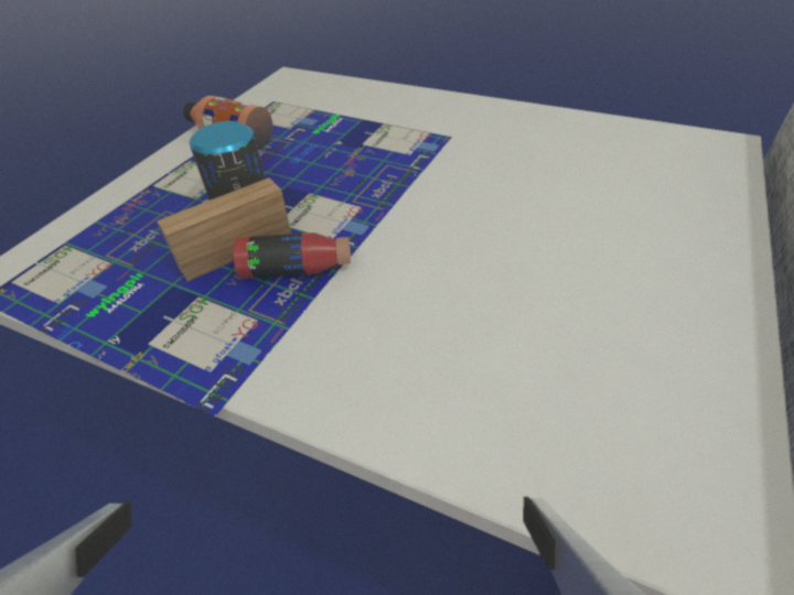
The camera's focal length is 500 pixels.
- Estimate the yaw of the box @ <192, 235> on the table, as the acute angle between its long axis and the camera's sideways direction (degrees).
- 36°
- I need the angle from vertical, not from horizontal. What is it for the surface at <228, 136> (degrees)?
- 90°
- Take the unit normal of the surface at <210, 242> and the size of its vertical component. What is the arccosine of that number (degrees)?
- 90°
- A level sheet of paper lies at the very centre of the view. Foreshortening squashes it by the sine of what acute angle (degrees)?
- 45°
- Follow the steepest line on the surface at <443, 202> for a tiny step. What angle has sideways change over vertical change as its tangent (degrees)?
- 90°
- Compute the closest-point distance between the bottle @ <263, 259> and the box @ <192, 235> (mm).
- 8 mm
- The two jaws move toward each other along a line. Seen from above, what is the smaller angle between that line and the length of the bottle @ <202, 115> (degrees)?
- 29°
